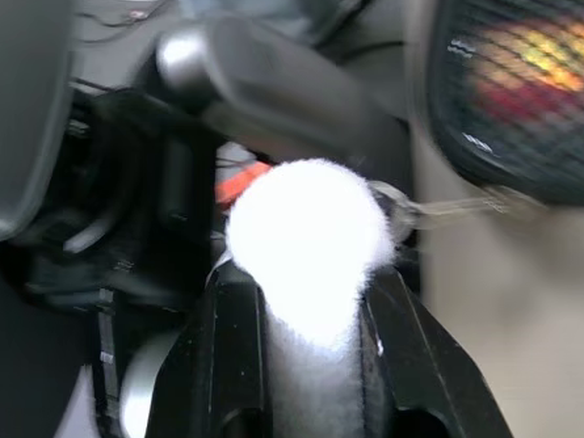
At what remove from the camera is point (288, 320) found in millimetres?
75

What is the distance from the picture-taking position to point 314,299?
0.076 metres

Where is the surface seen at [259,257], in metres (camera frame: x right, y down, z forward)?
(-0.005, 0.006, 0.079)

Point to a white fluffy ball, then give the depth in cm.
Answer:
(306, 227), 8.0 cm

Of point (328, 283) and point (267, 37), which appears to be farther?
point (267, 37)

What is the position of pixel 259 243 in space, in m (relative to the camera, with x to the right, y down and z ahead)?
(-0.005, 0.004, 0.080)

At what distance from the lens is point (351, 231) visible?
8.0 centimetres

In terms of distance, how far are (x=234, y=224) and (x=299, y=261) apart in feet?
0.049

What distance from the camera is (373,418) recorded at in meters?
0.069

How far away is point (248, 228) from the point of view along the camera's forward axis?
0.083m

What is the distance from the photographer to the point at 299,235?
0.260ft

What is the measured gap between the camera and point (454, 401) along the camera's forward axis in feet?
0.209

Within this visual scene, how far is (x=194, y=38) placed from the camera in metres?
0.370

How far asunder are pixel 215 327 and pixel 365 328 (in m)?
0.021

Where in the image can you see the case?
[567,75]

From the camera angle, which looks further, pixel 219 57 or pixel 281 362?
pixel 219 57

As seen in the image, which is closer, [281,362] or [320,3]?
[281,362]
